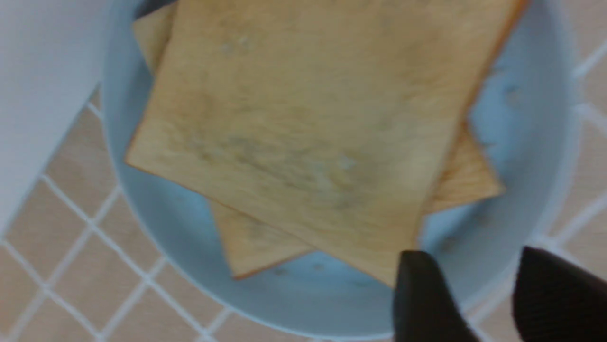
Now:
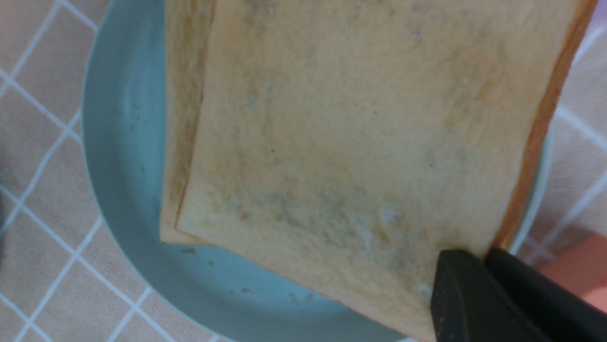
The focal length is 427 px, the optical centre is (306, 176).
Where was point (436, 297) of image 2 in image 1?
on the gripper
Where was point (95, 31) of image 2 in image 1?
out of view
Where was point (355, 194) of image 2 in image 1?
moved
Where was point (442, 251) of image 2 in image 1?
moved
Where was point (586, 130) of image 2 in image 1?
out of view
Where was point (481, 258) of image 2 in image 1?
on the gripper
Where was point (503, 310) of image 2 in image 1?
on the gripper
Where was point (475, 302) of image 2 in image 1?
on the gripper
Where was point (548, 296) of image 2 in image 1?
on the gripper
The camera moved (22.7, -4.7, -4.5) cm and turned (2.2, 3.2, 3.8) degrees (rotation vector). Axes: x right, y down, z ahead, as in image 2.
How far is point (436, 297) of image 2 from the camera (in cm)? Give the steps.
Match in image 1: it moves with the camera, so can't triangulate
Depth by eye ≈ 11.5 cm
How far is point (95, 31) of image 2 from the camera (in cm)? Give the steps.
Match in image 1: out of view, so can't triangulate
Depth by eye ≈ 21.0 cm
